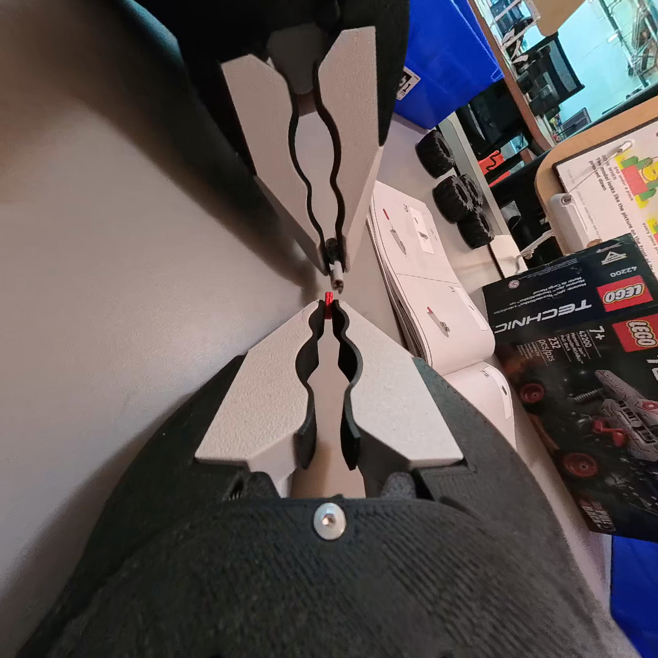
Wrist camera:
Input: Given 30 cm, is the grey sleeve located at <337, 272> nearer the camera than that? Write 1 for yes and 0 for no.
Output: 1
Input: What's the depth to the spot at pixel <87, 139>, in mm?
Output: 121 mm.
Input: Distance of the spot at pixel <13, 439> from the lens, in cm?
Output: 8.2 cm.
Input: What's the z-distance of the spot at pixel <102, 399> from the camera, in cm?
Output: 9.8 cm.
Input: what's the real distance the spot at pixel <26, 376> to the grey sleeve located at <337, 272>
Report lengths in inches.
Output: 5.1 in.
